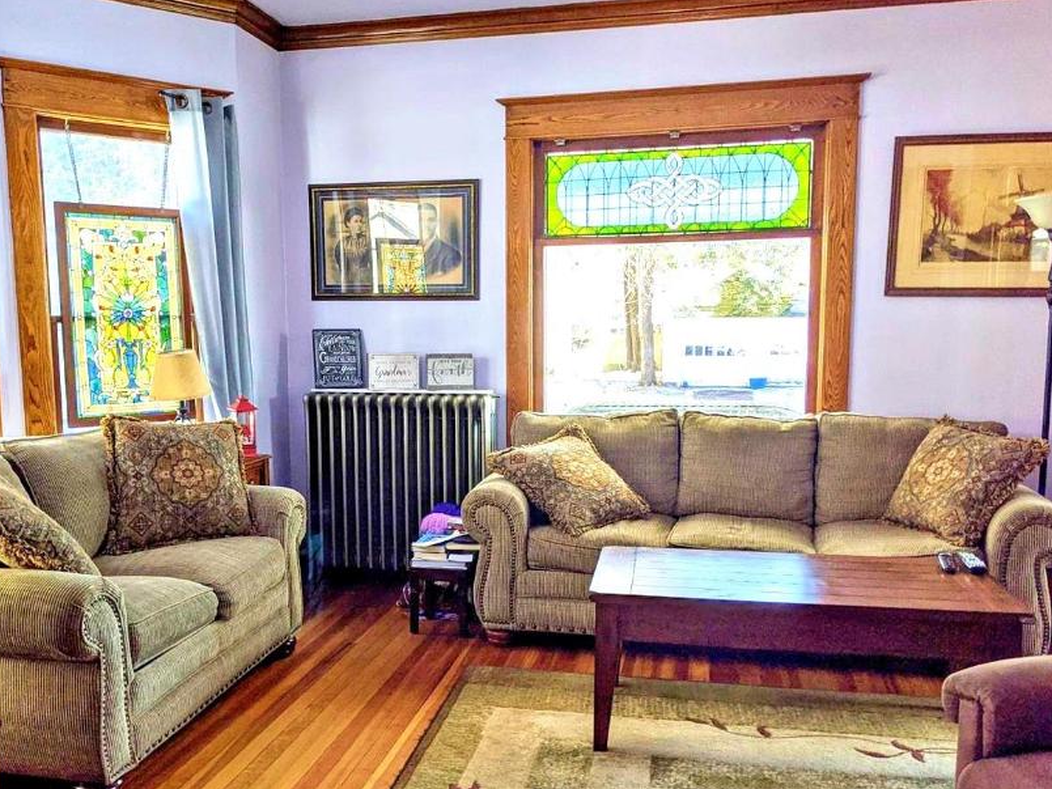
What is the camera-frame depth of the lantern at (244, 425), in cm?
465.9
